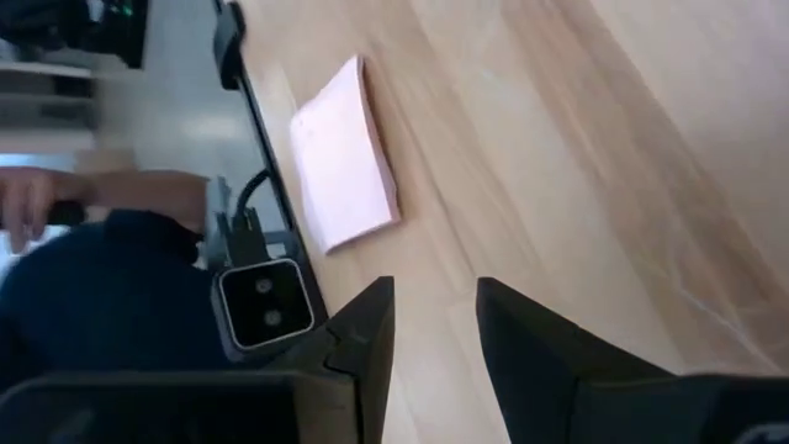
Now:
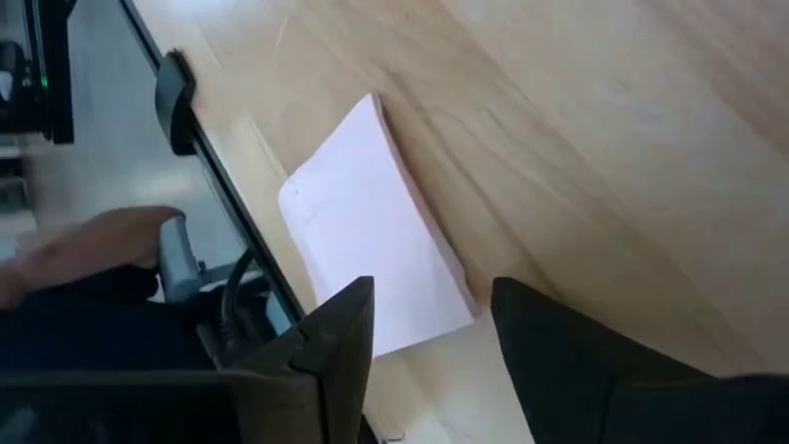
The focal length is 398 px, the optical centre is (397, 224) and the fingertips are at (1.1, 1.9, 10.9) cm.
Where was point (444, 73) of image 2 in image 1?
[401, 46]
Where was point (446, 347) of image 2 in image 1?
[382, 245]
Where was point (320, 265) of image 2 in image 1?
[309, 178]
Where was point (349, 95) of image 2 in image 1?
[344, 54]
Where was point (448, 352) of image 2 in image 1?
[380, 247]
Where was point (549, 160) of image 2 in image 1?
[449, 114]
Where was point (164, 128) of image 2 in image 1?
[217, 64]
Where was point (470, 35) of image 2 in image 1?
[419, 21]
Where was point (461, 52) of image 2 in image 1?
[412, 33]
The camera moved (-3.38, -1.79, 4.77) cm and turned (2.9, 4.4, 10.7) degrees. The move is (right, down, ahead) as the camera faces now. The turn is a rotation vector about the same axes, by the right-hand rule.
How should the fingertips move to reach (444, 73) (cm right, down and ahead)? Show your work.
In image 1: (401, 46)
Lens distortion: small
Corrected for the turn = (401, 46) rotated by (-2.9, -4.4, -10.7) degrees = (340, 74)
Parallax in x = 340 − 444 = -104 px
Pixels from centre = 340 − 397 = -57 px
Depth = (focal length × move right − pixels from centre × move ahead) / parallax = (398 × (-3.38) − (-57) × 4.77) / (-104) = (-1345.24 − (-271.89)) / (-104) = -1073.35 / (-104) = 10.3 cm
Right of the camera = (x − centre x) × depth / focal length = (444 − 397) × 10.3 / 398 = 1.2 cm
Down from the camera = (y − centre y) × depth / focal length = (73 − 224) × 10.3 / 398 = -3.9 cm
From the fingertips = (right, down, depth) − fingertips = (1.2, -3.9, 10.3) − (1.1, 1.9, 10.9) = (0.1, -5.8, -0.6) cm
Would the fingertips close on that exact spot? no
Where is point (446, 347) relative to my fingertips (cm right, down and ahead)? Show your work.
In image 1: (382, 245)
Lens distortion: small
Corrected for the turn = (382, 245) rotated by (-2.9, -4.4, -10.7) degrees = (357, 271)
Parallax in x = 357 − 446 = -89 px
Pixels from centre = 357 − 397 = -40 px
Depth = (focal length × move right − pixels from centre × move ahead) / parallax = (398 × (-3.38) − (-40) × 4.77) / (-89) = (-1345.24 − (-190.8)) / (-89) = -1154.44 / (-89) = 13.0 cm
Right of the camera = (x − centre x) × depth / focal length = (446 − 397) × 13.0 / 398 = 1.6 cm
Down from the camera = (y − centre y) × depth / focal length = (347 − 224) × 13.0 / 398 = 4.0 cm
From the fingertips = (right, down, depth) − fingertips = (1.6, 4.0, 13.0) − (1.1, 1.9, 10.9) = (0.5, 2.1, 2.1) cm
Would the fingertips close on that exact spot? no
